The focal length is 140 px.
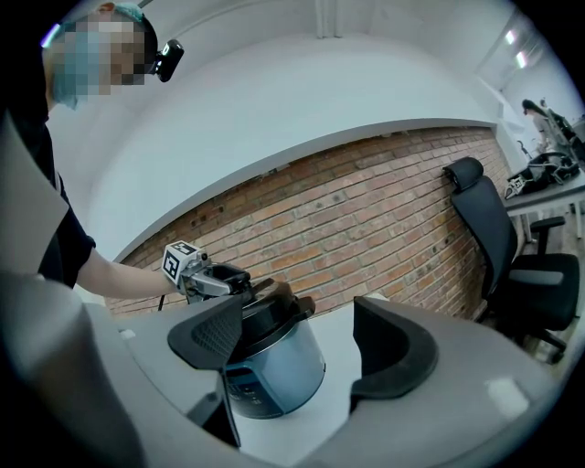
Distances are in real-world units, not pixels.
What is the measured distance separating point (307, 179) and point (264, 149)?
22.9cm

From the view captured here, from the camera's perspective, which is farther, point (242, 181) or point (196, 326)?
point (242, 181)

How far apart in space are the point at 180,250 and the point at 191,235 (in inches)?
19.39

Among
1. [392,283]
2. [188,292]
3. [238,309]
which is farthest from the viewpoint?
[392,283]

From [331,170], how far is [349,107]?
0.320m

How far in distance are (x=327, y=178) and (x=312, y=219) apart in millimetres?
206

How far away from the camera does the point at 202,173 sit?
0.522 meters

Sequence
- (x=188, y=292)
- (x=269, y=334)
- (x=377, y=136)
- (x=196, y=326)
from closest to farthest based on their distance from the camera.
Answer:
(x=196, y=326) < (x=269, y=334) < (x=188, y=292) < (x=377, y=136)

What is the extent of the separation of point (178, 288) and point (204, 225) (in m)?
0.486

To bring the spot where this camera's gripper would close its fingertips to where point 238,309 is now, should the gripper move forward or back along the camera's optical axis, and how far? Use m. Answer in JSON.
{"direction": "back", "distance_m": 0.030}

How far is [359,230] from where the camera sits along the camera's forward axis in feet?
1.837

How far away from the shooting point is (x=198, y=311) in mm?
51

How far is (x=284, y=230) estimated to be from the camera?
596 mm

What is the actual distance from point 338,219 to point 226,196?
21.84 inches

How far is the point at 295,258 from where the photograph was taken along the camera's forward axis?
57.8cm

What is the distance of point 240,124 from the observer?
529 mm

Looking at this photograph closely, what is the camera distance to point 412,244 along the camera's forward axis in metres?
0.523

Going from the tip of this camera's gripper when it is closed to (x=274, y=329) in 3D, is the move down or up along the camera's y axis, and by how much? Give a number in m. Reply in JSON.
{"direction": "down", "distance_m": 0.103}

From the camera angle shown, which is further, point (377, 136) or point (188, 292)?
point (377, 136)

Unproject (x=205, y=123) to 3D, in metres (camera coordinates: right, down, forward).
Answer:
(-0.485, -0.590, 0.564)

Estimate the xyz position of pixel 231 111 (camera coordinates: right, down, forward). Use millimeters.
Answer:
(-324, -623, 549)

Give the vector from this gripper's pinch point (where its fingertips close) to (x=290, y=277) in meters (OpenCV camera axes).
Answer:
(-0.009, 0.143, 0.466)

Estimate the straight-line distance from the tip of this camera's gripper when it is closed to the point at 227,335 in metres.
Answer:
0.054

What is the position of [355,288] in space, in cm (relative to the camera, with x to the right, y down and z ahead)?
(26.0, 24.3, 53.6)

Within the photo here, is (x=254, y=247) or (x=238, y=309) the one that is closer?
(x=238, y=309)

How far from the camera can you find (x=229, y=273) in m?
0.305

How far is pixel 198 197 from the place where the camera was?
0.556 metres
